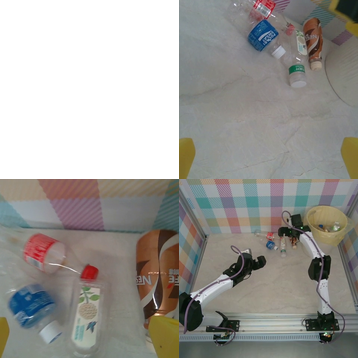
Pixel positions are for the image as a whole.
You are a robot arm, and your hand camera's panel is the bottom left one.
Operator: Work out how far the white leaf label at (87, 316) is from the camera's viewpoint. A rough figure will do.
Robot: About 8 inches
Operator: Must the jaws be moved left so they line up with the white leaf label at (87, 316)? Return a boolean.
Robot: False
